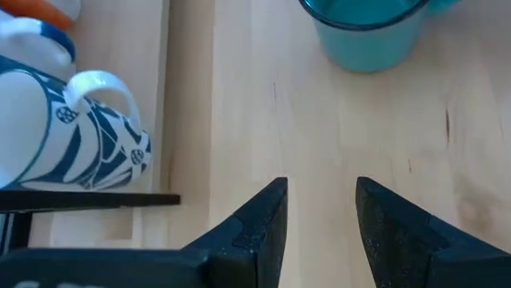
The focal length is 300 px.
Prompt: Would you need to slide right to line up with the white mug at column 60, row 138? Reply YES or NO.
Response: NO

Prompt: Teleop check — nudging the hand 20 centimetres forward, would it still be short of the white mug at column 60, row 138? Reply YES or NO.
Response: NO

